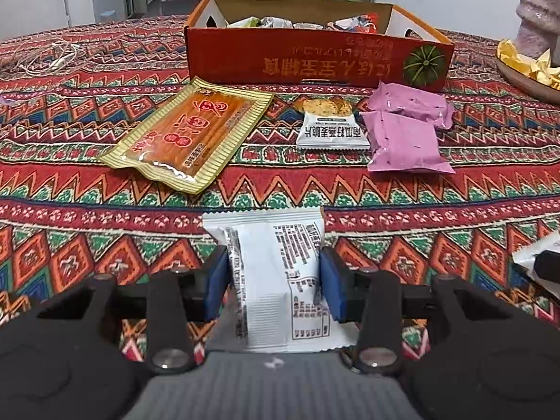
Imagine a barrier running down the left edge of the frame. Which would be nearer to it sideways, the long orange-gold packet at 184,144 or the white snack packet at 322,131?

The long orange-gold packet

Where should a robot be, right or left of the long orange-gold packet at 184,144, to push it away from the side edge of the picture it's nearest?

Left

